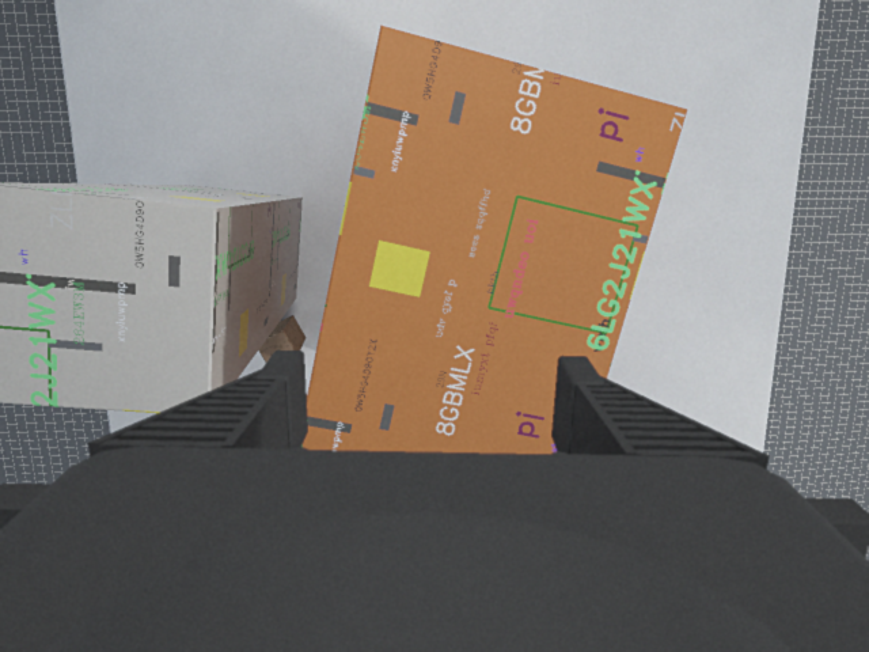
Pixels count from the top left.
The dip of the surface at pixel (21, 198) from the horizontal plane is 0°.
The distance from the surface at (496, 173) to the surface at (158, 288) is 121 mm.
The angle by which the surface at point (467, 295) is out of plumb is 90°.
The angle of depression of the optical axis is 76°.
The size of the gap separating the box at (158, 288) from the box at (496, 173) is 32 mm.
